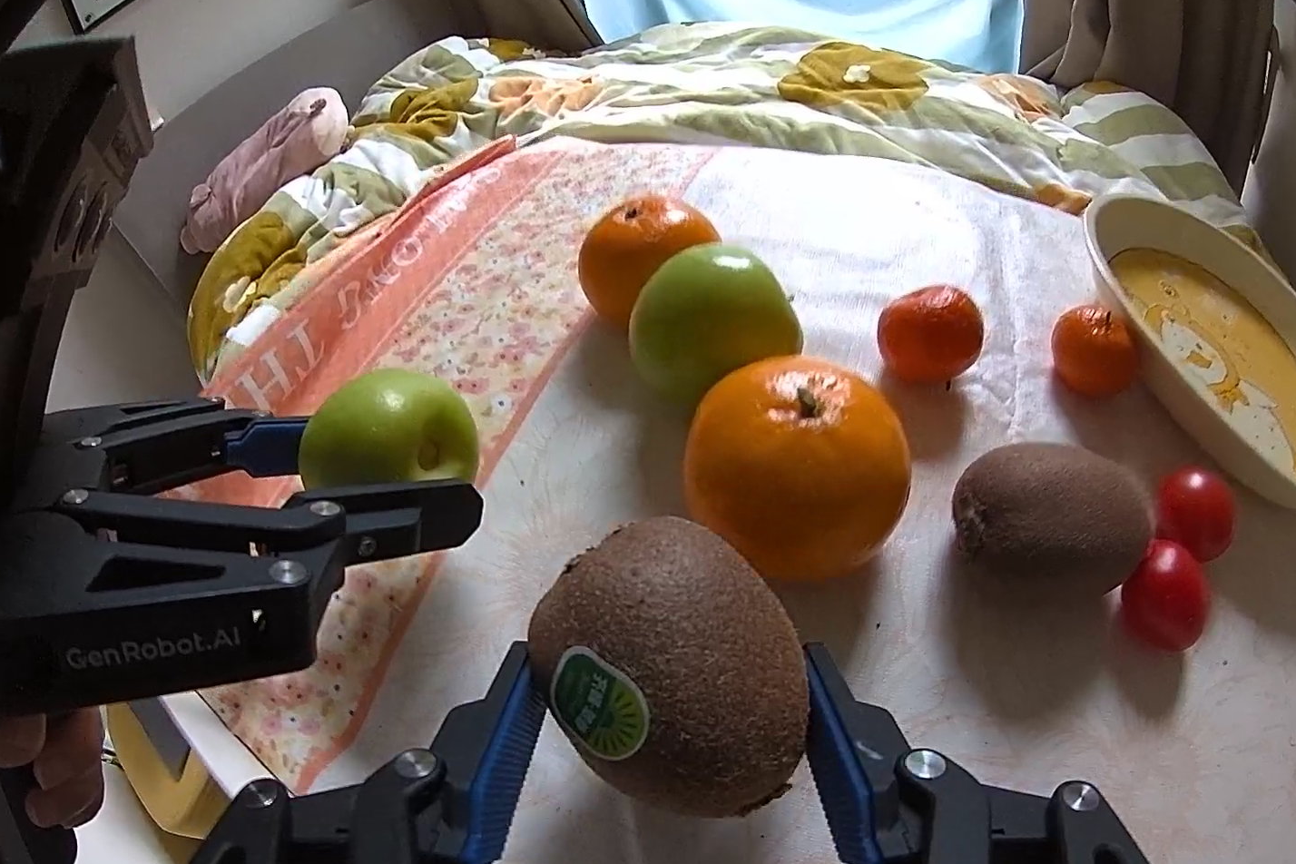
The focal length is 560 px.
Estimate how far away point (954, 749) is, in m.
0.124
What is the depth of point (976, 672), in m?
0.133
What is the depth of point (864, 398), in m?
0.129
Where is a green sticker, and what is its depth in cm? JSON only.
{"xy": [601, 702], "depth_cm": 9.1}
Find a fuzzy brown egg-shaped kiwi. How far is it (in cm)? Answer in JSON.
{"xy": [674, 666], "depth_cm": 8.9}
